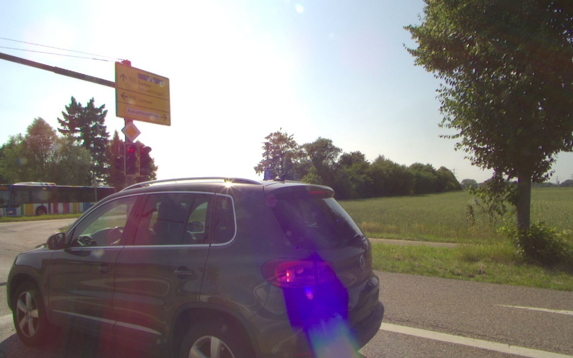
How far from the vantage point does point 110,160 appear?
58462mm

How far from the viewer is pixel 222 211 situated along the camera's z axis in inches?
105

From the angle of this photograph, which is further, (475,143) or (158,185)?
(475,143)

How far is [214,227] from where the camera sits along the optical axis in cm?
260

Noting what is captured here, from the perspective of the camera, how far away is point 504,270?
7.51 metres

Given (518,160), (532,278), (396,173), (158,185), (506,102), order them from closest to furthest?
(158,185) → (532,278) → (506,102) → (518,160) → (396,173)

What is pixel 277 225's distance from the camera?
2408 mm

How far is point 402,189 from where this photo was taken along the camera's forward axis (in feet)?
220

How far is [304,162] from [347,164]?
5897 mm

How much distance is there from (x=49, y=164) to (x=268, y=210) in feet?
167

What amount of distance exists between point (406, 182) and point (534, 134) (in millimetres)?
56782

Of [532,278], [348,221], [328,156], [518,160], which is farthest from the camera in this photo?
[328,156]

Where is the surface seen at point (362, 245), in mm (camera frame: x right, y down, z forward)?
(609, 518, 2858)

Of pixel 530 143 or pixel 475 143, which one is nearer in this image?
pixel 530 143

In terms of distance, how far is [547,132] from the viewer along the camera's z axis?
7570 mm

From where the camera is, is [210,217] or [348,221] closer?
[210,217]

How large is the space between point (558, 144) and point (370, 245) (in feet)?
21.4

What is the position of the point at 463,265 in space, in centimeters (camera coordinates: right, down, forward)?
(401, 190, 815)

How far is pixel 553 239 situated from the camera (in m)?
8.11

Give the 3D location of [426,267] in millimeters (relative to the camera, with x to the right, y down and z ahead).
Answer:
(3028, 1863, 7746)

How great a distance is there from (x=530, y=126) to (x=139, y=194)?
790 centimetres

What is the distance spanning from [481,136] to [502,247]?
2609 mm

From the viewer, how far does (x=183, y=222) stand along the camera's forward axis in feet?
8.83
